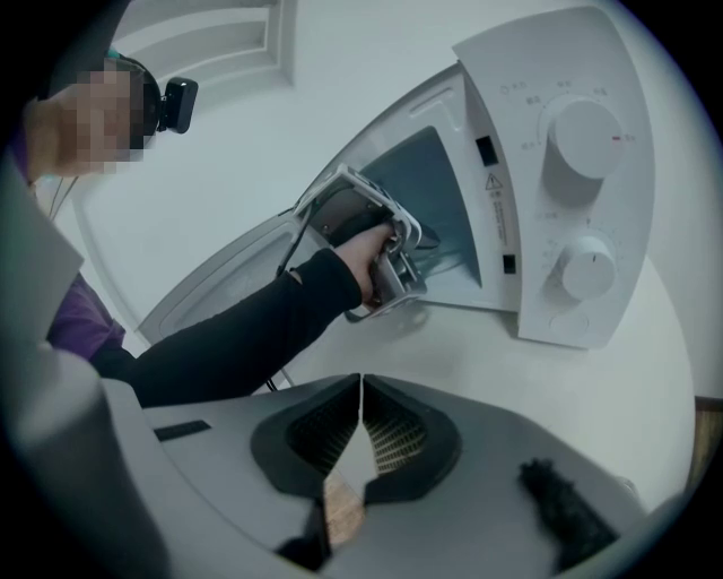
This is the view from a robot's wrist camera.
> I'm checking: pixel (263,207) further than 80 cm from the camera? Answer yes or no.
No.
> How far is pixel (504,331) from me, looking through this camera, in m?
0.157 m.
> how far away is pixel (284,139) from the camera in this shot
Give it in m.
0.454 m.
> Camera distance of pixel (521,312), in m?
0.127 m.
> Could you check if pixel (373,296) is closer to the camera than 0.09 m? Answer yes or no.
No.
